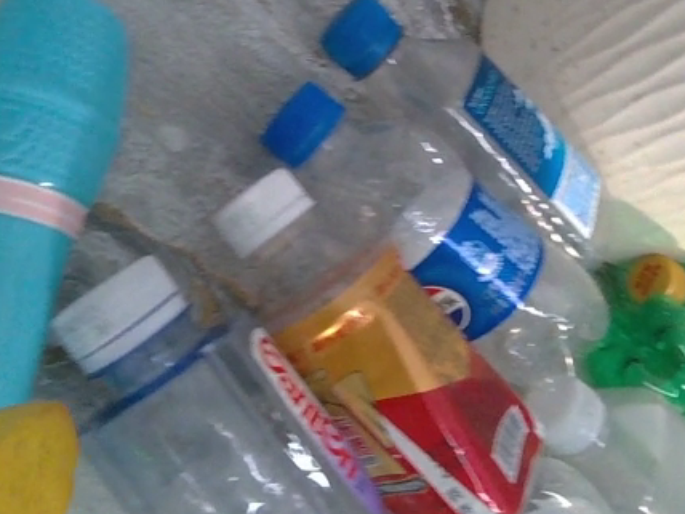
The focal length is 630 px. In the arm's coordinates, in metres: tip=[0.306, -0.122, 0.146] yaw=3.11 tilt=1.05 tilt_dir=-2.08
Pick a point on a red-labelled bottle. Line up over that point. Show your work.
Red-labelled bottle: at (394, 415)
Spot straight below the gripper: (174, 454)
Gap right in the image ≈ 0.064 m
Gap up in the image ≈ 0.013 m
Image right, in the arm's axes = (cos(yaw), sin(yaw)) = (cos(3.11), sin(3.11)) = (-1.000, 0.032)
Image up, in the arm's axes = (-sin(yaw), cos(yaw)) = (-0.032, -1.000)
Move = gap right · image right + gap up · image up = 0.064 · (-1.000, 0.032) + 0.013 · (-0.032, -1.000) = (-0.064, -0.011) m
Goal = tip + move = (0.306, -0.122) + (-0.064, -0.011) = (0.242, -0.133) m
Length of the move = √((-0.064)² + (-0.011)²) = 0.065 m
Already lined up (within 0.02 m)? 0.065 ≥ 0.02, so no
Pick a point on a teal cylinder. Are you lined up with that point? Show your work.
Teal cylinder: at (8, 183)
Spot straight below the gripper: (174, 454)
Gap right in the image ≈ -0.049 m
Gap up in the image ≈ 0.061 m
Image right, in the arm's axes = (cos(yaw), sin(yaw)) = (cos(3.11), sin(3.11)) = (-1.000, 0.032)
Image up, in the arm's axes = (-sin(yaw), cos(yaw)) = (-0.032, -1.000)
Move = gap right · image right + gap up · image up = -0.049 · (-1.000, 0.032) + 0.061 · (-0.032, -1.000) = (0.047, -0.063) m
Goal = tip + move = (0.306, -0.122) + (0.047, -0.063) = (0.353, -0.185) m
Length of the move = √(0.047² + (-0.063)²) = 0.079 m
Lined up (within 0.02 m)? 0.079 ≥ 0.02, so no
